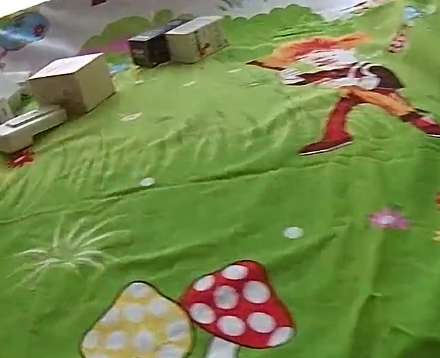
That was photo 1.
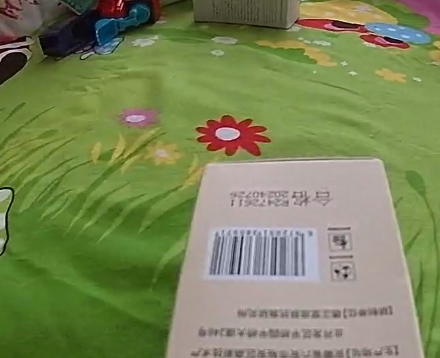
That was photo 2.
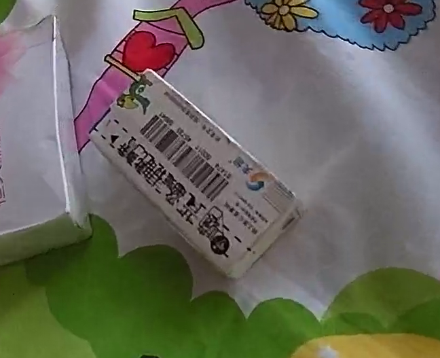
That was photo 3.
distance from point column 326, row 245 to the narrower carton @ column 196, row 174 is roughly 0.050 metres
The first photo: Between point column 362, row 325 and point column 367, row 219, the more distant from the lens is point column 367, row 219.
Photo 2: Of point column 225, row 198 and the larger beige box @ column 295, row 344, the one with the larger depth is point column 225, row 198.
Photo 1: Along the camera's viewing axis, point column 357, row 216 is 0.232 metres out.
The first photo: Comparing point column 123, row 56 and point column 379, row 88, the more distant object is point column 123, row 56.
